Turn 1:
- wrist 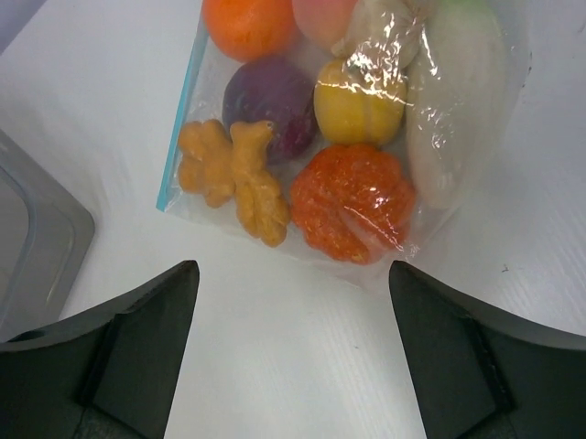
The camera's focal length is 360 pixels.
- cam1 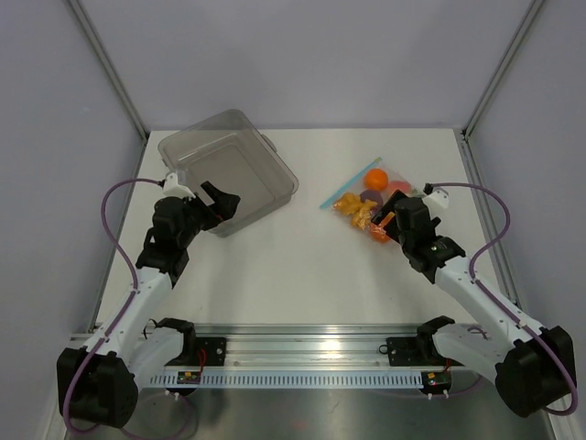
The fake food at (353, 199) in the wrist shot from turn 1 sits 0.212 m from the camera.
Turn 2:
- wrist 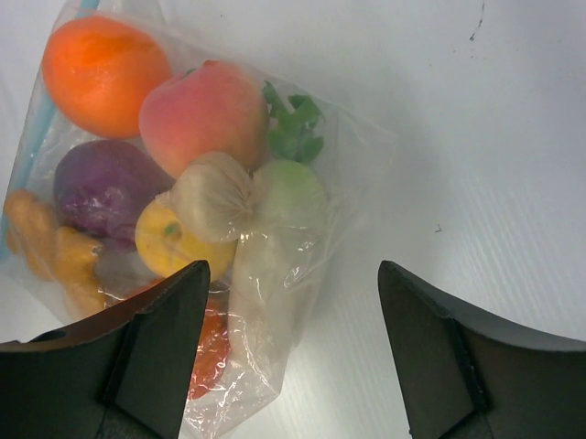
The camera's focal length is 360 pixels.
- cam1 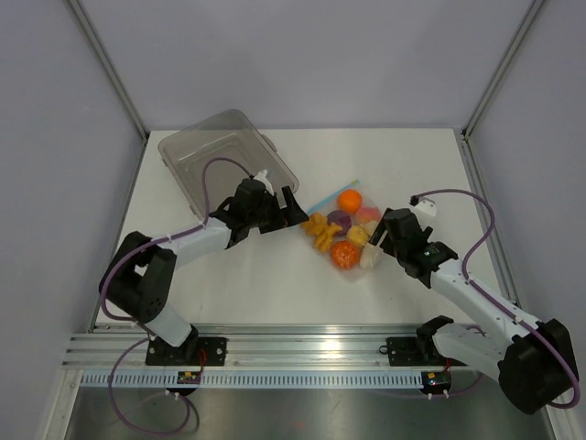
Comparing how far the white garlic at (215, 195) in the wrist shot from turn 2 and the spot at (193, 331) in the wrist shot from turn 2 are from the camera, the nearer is the spot at (193, 331) in the wrist shot from turn 2.
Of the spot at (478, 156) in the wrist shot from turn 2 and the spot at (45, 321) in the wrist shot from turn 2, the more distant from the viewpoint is the spot at (45, 321) in the wrist shot from turn 2.
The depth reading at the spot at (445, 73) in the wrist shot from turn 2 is 0.226 m.
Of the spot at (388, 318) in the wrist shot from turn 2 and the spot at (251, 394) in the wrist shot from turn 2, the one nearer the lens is the spot at (388, 318) in the wrist shot from turn 2.
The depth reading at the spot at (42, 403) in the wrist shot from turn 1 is 0.061 m.
